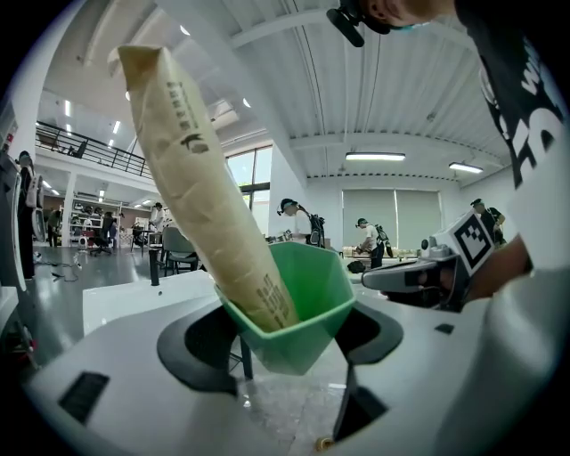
**Question:** Range to the spot at 328,245? (Unit: m) Leave out the unit.
**Answer:** 3.86

**Question:** Compared with the spot at 368,163, is the spot at 256,183 farther from the camera?
**Answer:** yes

**Question:** What distance separates the spot at 293,229 from the camera? (Unit: m) Leave out the unit.
**Answer:** 1.56

**Question:** How far is it from the spot at 336,232 over to the spot at 293,229? (Unit: m) Leave out the unit.
**Answer:** 2.74

**Question:** What's the camera depth reading for the spot at 391,177? (Unit: m) Leave out the unit.
**Answer:** 3.38

**Question:** I need to know which is nearer the camera, the spot at 336,232 or the spot at 202,289.
**Answer:** spot at 202,289

**Question:** Estimate the distance that separates the spot at 368,163 and the spot at 202,289. (Unit: m) Leave out the unit.
**Answer:** 4.03

